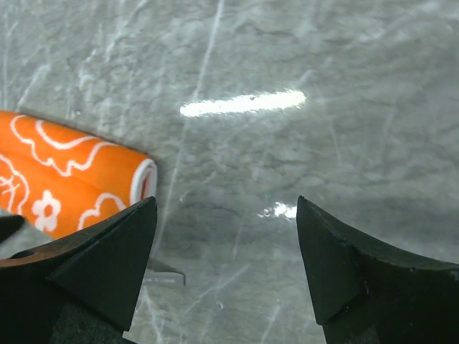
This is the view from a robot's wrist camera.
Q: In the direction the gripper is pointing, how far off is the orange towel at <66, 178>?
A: 10.2 cm.
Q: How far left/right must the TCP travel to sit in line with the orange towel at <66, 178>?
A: 17.6 cm to the left.
